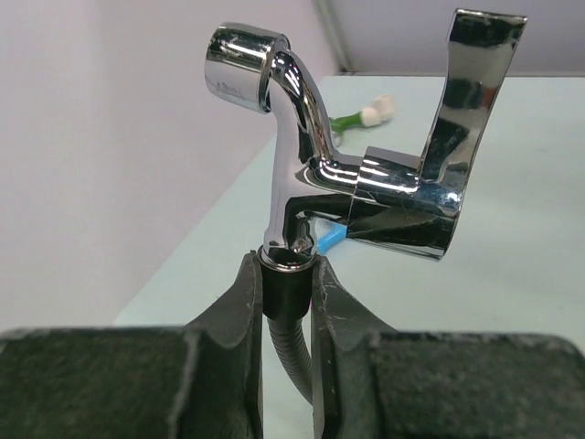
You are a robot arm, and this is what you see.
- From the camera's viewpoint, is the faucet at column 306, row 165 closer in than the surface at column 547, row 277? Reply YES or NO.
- YES.
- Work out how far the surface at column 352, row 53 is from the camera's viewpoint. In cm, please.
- Roughly 88.5 centimeters.
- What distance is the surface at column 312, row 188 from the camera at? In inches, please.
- Roughly 4.3 inches.
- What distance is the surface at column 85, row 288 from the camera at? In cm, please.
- Roughly 62.4 centimeters.
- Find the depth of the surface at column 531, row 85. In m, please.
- Roughly 0.585 meters.
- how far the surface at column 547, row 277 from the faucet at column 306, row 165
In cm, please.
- Roughly 41.7 centimeters.
